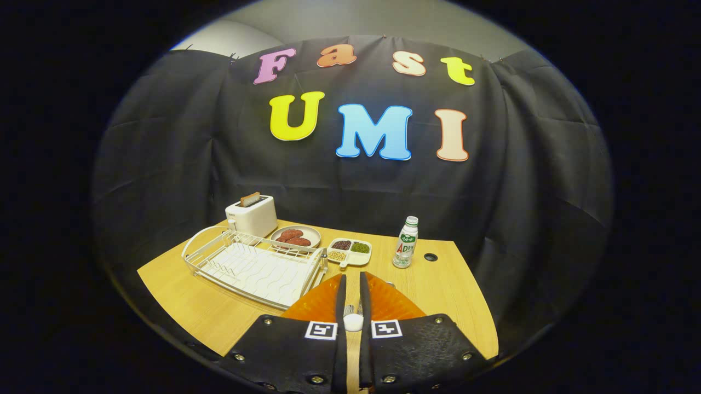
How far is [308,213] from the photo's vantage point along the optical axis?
35.49 inches

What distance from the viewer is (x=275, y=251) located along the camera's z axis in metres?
0.569

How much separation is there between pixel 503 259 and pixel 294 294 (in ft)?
2.971

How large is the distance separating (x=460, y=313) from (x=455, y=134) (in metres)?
0.826

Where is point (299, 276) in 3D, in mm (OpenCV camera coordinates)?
(-162, 237, 457)

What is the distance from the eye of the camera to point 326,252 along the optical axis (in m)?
0.510

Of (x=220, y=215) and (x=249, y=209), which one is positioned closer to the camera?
(x=249, y=209)

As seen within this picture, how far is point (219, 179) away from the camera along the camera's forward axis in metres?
0.869

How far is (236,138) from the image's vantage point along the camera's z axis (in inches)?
31.91

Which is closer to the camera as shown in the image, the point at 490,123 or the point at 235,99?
the point at 490,123

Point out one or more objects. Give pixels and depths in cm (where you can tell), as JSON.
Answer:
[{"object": "white tray", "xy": [349, 251], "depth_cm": 61.4}, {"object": "orange ribbed plate", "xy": [320, 301]}, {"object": "worktop", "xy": [438, 284], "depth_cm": 45.6}, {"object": "pale dish", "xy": [314, 236], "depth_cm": 70.5}, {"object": "white toaster", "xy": [252, 216], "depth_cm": 57.4}, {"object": "small bottle", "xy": [406, 242], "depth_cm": 51.3}]

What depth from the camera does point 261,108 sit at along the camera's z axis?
0.758 meters

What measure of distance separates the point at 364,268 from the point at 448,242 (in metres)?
0.449

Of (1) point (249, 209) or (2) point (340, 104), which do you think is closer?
(1) point (249, 209)

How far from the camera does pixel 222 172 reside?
0.857 meters

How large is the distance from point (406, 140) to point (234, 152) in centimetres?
94.2

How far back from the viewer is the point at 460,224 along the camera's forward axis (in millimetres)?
812

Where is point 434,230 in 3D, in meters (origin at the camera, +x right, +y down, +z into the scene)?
(0.398, 0.150, 0.842)
